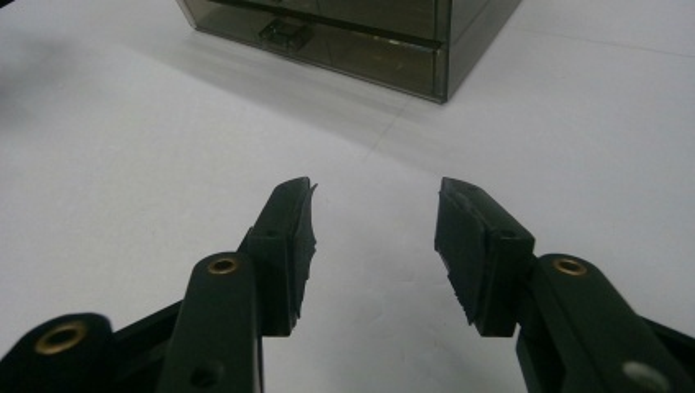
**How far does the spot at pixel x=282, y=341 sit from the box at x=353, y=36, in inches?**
6.4 in.

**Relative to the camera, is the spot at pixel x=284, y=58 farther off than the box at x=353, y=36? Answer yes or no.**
Yes.

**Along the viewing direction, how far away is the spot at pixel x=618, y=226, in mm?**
143 mm.

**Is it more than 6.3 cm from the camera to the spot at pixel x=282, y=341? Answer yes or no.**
Yes.

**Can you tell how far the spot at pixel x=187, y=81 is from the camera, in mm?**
262 mm.

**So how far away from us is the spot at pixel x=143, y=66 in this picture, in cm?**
28.6 cm.

